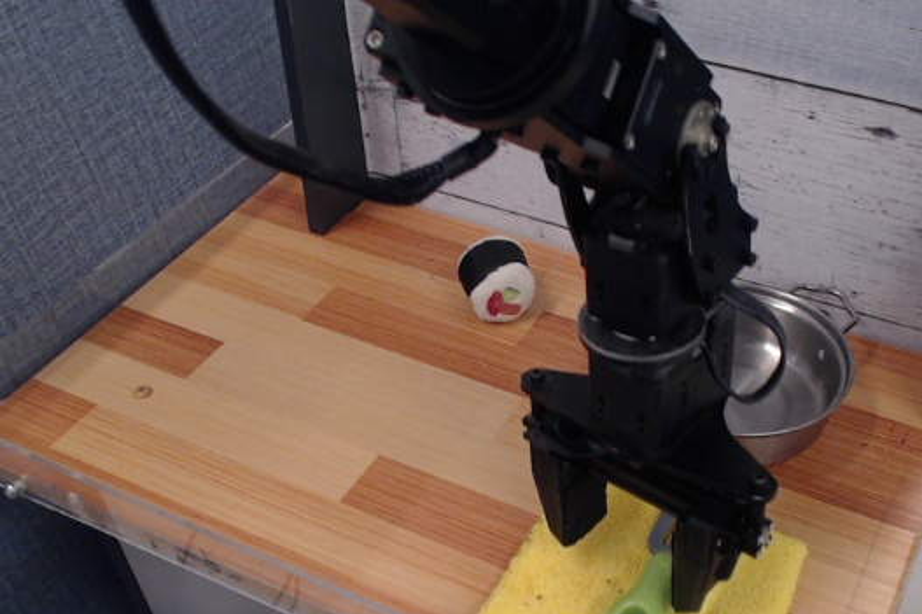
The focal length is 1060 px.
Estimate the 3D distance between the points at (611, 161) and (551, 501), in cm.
16.8
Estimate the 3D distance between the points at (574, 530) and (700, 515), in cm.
7.4
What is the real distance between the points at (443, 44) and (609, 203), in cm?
11.1
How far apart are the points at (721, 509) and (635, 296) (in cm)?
8.0
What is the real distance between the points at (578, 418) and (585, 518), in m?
0.059
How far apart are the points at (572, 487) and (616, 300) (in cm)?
9.7
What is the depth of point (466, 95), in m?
0.223
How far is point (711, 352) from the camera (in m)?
0.350
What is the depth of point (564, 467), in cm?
38.5
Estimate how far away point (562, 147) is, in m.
0.262
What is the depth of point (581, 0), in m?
0.212
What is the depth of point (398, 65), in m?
0.250
